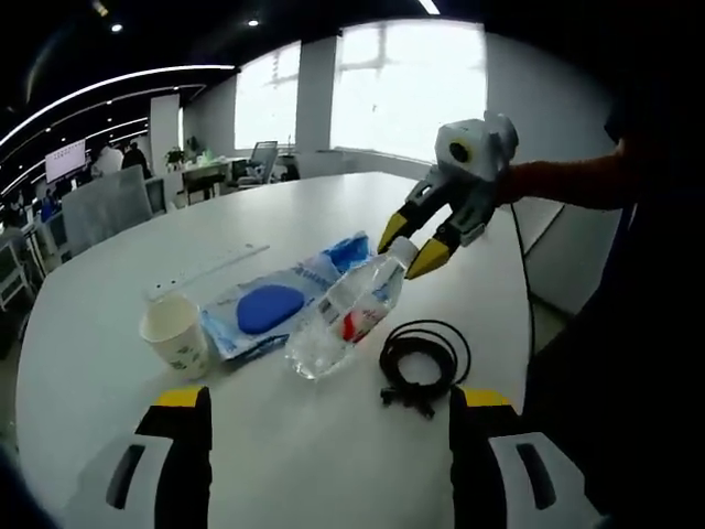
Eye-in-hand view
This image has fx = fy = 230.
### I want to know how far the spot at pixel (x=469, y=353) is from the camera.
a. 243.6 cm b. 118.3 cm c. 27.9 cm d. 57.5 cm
c

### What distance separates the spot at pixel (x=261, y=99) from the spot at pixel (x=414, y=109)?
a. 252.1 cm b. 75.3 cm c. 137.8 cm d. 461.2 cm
a

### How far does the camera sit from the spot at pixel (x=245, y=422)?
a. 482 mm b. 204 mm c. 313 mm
b

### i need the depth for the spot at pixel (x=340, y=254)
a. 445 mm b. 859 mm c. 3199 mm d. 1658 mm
a

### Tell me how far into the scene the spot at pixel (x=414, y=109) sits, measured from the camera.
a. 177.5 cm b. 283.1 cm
a

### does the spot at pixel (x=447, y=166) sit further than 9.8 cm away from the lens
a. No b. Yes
b

